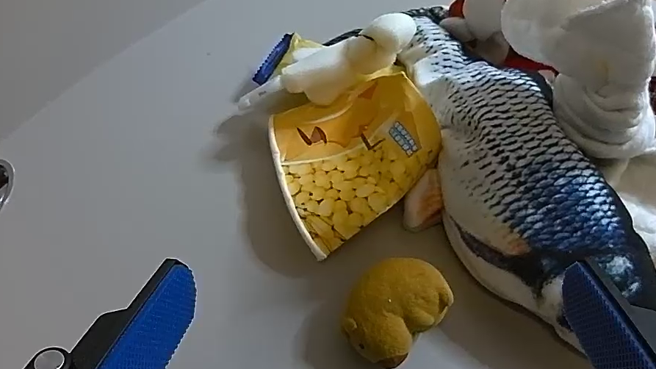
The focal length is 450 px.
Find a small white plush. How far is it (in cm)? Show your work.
Location: (339, 59)
Edges: (285, 90), (416, 32)
Size in pixels = √((416 − 285)² + (90 − 32)²) = 143 px
Real size ≈ 7.6 cm
Depth = focal length × real size ÷ size in pixels = 450 × 7.6 ÷ 143 = 23.9 cm
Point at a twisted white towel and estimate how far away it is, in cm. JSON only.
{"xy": [600, 56], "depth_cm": 16.8}
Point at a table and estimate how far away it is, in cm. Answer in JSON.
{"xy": [101, 137], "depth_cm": 25.6}
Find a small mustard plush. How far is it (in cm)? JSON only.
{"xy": [398, 309], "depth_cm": 16.6}
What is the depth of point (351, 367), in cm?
16.9
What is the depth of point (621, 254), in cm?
16.5
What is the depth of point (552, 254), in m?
0.168
